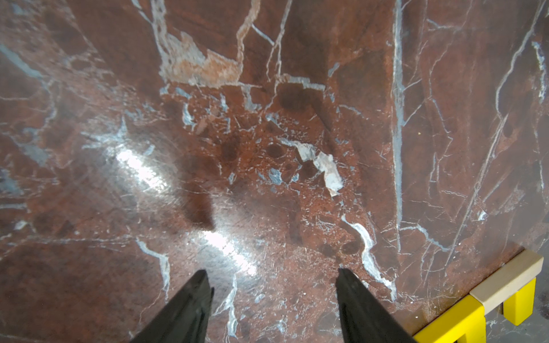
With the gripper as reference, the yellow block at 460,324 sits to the right.
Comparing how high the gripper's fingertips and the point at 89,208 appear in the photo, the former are lower.
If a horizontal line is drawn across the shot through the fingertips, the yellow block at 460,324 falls below it.
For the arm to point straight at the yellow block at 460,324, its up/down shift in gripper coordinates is 0.156 m down.
